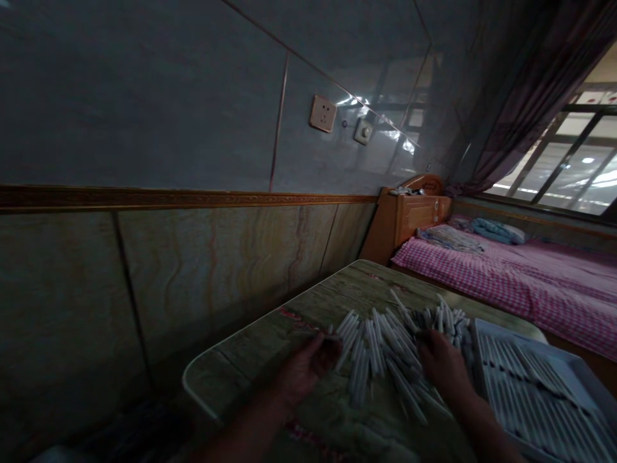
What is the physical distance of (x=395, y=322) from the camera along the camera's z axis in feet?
1.62

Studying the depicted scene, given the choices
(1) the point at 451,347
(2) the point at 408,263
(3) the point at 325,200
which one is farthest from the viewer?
(2) the point at 408,263

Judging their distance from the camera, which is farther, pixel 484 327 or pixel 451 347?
pixel 484 327

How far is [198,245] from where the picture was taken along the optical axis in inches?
22.18

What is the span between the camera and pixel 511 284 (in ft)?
2.25

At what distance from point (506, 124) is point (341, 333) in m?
2.76

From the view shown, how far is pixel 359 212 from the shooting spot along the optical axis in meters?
0.99

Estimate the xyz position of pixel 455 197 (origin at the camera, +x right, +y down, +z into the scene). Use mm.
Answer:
(1712, -531, 2032)

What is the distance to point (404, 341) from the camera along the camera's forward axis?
0.43 metres

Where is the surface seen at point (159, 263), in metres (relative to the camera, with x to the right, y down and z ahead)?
(-0.309, 0.091, 0.534)

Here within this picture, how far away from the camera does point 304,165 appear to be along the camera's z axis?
0.62 metres

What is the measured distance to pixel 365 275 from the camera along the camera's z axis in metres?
0.74

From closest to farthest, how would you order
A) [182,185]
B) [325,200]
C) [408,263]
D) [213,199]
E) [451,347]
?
[451,347] → [182,185] → [213,199] → [325,200] → [408,263]

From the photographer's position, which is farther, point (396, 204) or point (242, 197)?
point (396, 204)

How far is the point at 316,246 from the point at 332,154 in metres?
0.47

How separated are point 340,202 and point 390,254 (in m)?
0.51

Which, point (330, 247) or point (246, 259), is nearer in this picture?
point (246, 259)

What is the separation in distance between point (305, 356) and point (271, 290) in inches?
19.47

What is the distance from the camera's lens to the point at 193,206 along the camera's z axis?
0.51m

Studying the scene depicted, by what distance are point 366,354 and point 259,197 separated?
0.55 metres

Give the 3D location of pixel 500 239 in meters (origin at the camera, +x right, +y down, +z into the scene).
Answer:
(1.719, 0.102, 1.474)

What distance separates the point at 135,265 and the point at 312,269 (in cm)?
58.0

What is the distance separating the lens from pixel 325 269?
101.9 centimetres
